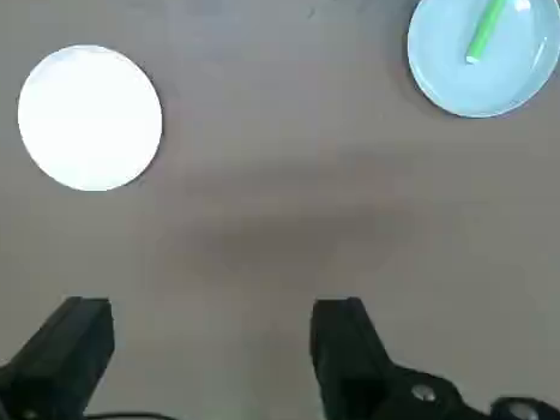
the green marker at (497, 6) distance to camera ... 54.6 centimeters
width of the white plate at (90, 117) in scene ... 18.7 centimeters
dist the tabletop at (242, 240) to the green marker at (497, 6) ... 42.6 centimeters
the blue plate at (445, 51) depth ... 57.0 centimeters
